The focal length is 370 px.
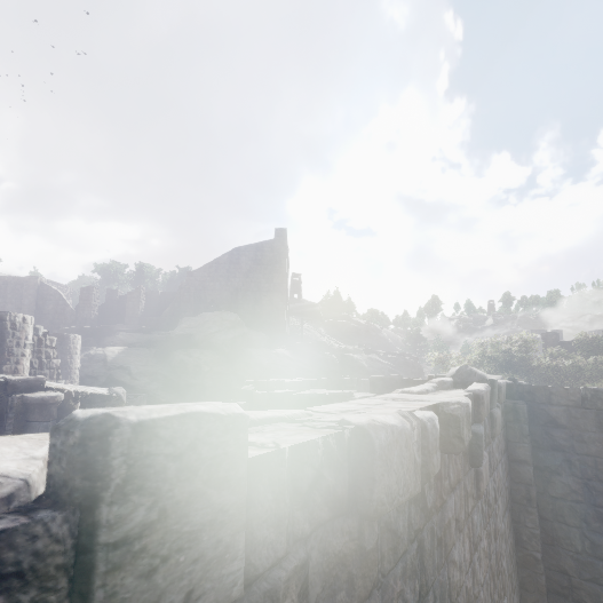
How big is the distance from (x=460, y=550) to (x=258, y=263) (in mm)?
37464

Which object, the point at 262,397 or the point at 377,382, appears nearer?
the point at 377,382

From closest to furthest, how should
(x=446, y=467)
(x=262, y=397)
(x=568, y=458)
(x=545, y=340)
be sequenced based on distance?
(x=446, y=467) → (x=568, y=458) → (x=262, y=397) → (x=545, y=340)

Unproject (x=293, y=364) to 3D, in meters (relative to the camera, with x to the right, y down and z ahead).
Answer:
(-0.62, 5.56, 31.10)

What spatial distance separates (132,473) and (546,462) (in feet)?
25.9

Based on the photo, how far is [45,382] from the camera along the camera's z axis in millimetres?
8937

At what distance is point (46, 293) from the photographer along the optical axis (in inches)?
1505

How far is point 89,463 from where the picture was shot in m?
0.64

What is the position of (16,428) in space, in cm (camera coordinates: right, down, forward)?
(-622, 283, 811)

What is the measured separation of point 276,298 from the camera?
38.5 m

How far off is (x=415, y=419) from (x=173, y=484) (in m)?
1.36

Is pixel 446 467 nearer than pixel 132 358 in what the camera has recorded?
Yes

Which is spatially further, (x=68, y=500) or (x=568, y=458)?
(x=568, y=458)

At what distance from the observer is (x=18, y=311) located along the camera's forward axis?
1488 inches

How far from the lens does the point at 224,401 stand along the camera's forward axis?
28.4 metres

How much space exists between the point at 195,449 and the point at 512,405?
7234 millimetres

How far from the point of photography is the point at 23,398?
8.28 m

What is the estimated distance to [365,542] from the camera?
1.49m

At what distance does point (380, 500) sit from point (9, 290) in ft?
155

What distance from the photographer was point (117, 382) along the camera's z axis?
2721 centimetres

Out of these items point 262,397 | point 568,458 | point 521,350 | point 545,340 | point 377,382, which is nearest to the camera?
point 568,458

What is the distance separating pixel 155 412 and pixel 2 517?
273 mm

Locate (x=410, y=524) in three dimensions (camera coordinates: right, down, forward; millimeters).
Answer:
(619, 1273, 1962)
